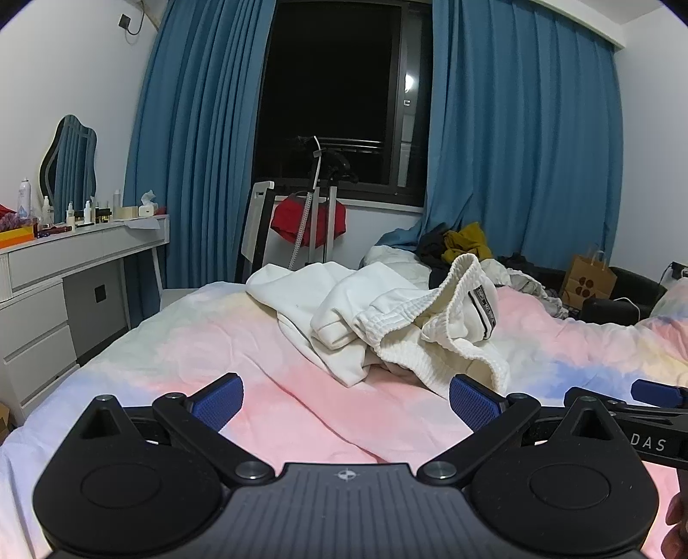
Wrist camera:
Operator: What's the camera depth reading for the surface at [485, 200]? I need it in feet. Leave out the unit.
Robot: 6
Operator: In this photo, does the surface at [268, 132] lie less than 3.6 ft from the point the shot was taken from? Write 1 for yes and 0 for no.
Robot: 0
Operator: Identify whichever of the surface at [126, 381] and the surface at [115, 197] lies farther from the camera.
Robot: surface at [115, 197]
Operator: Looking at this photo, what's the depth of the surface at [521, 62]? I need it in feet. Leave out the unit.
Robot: 5
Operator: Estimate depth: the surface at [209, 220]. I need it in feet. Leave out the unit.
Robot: 6
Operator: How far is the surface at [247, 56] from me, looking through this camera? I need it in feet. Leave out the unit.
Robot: 5
